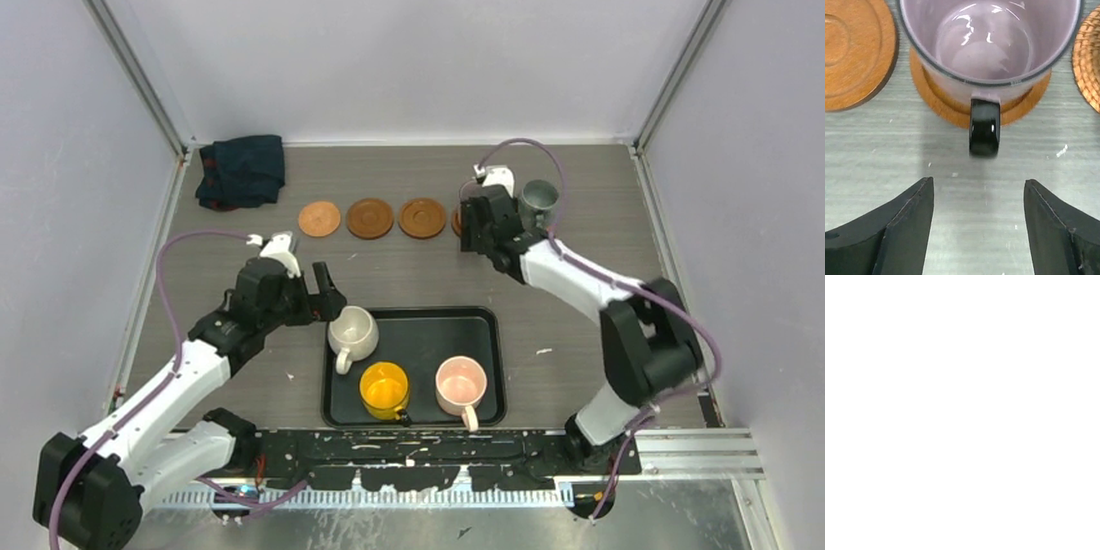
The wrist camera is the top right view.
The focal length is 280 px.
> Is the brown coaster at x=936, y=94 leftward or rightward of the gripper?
left
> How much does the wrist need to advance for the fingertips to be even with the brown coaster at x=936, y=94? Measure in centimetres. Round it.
approximately 9cm
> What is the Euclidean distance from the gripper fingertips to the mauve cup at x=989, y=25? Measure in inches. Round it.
approximately 5in
